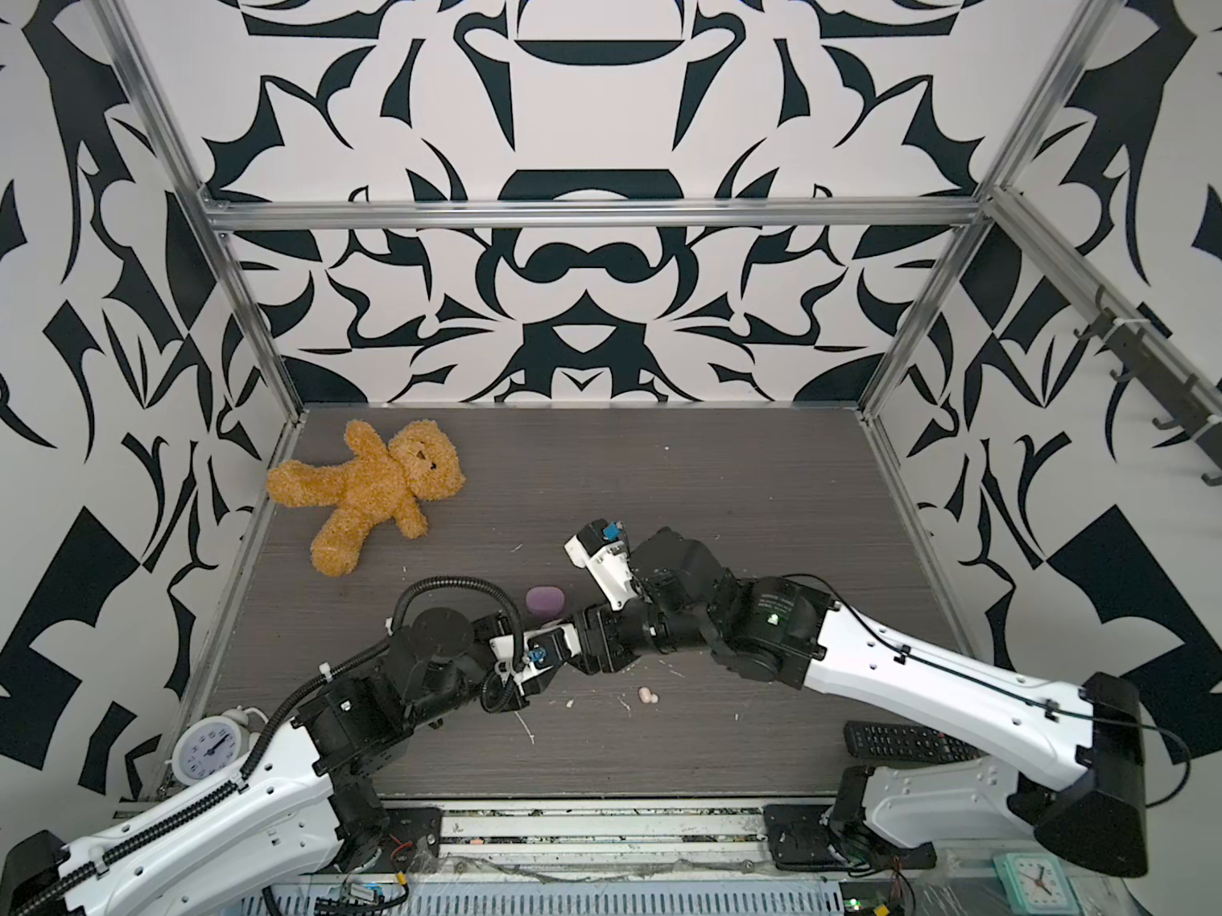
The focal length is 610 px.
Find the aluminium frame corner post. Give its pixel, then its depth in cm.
(977, 229), 96.0 cm
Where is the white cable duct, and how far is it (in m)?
(537, 900), 0.717 m
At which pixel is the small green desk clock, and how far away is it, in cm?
(1033, 884), 71.1 cm
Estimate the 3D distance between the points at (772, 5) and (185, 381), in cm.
95.6
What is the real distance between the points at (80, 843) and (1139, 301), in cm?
115.9
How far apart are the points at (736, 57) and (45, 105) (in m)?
0.829
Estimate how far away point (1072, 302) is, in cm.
77.2
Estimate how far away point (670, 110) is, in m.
0.856
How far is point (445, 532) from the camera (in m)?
1.059
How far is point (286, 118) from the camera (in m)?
0.853
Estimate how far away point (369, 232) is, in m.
0.991
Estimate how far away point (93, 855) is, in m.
0.435
